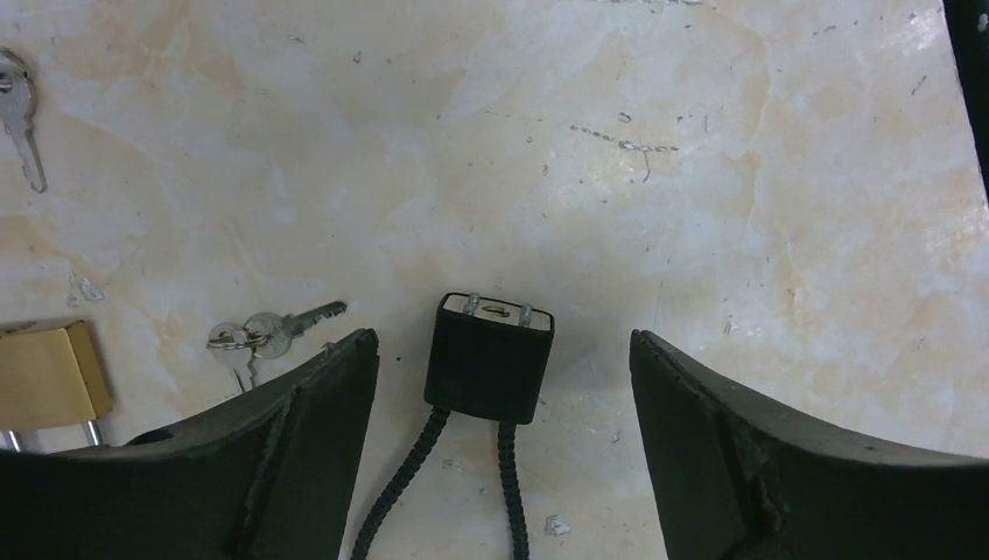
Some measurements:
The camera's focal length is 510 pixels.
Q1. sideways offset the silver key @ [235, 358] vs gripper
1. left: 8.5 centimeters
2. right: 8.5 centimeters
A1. 1

